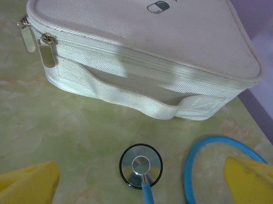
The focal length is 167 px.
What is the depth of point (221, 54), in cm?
18.0
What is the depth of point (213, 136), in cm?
23.1
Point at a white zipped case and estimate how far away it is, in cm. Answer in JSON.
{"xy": [145, 38], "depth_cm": 15.9}
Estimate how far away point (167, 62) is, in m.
0.155
